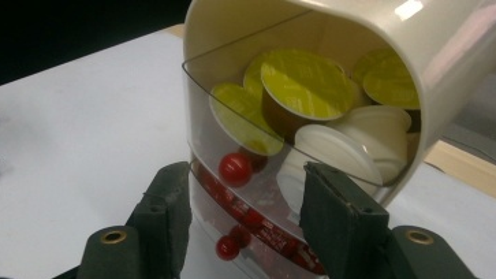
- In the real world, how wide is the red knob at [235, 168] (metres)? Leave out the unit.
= 0.017
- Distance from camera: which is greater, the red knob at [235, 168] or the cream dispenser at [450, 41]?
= red knob
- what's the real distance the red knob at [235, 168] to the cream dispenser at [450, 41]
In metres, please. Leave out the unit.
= 0.096
